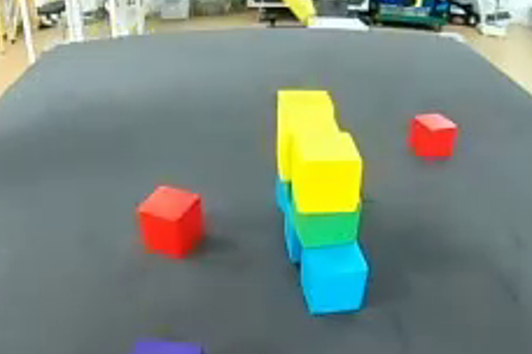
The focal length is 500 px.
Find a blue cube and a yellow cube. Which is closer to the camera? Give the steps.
Blue cube: at (337, 268), depth ≈ 25.6 cm
Yellow cube: at (327, 157), depth ≈ 22.6 cm
Compare the depths: 22.6 < 25.6
Closer: yellow cube
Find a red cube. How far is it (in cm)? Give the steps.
Position in the image: (171, 215)
Edges: (170, 187), (170, 255)
Size in the image = 255 − 187 = 68 px
True size ≈ 4.3 cm
Depth = focal length × true size / size in the image = 500 × 4.3 / 68 = 31.6 cm
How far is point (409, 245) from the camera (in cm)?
31.9
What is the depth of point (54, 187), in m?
0.370
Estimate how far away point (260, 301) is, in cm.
27.8
